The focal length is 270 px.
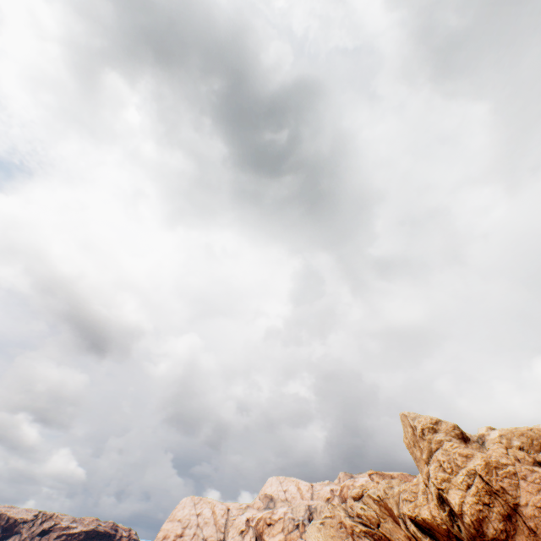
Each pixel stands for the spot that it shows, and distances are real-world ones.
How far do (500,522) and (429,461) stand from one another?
48.5ft

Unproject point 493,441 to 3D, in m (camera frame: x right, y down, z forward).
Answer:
(45.86, 35.24, 55.69)

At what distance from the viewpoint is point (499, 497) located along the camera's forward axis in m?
42.5

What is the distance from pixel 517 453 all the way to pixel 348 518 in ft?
172

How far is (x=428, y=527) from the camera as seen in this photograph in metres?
59.4

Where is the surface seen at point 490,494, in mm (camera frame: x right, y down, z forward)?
(35081, 35754, 43094)

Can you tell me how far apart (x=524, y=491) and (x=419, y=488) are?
30.6 meters

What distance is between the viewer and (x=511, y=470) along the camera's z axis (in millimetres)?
44438

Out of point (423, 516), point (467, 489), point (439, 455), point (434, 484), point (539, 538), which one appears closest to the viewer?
point (539, 538)

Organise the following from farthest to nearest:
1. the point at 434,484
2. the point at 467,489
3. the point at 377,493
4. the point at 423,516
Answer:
the point at 377,493
the point at 423,516
the point at 434,484
the point at 467,489

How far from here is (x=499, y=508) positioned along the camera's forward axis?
41.9 metres

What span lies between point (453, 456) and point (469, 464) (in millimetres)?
2630

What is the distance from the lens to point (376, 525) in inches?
2913

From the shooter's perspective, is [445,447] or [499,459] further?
[445,447]

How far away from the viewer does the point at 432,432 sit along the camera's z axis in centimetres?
5844

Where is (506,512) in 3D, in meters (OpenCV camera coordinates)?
(36.14, 37.04, 41.38)

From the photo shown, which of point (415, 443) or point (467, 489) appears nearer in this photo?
point (467, 489)

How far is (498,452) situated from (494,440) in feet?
21.2

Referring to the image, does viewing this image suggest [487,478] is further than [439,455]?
No

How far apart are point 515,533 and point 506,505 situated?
327 cm

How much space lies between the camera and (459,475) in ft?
156

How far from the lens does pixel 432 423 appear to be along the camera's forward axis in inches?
2346

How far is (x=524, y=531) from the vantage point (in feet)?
130
